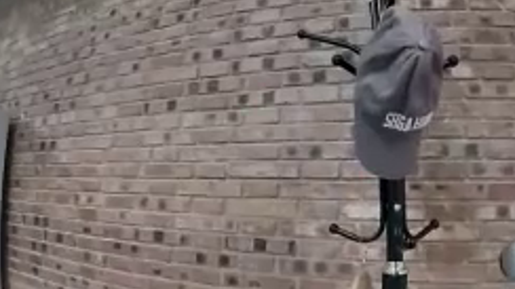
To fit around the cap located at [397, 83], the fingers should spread 0.132 m.
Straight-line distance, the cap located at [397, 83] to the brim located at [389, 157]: 0.144 m.
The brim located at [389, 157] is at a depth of 0.550 m.
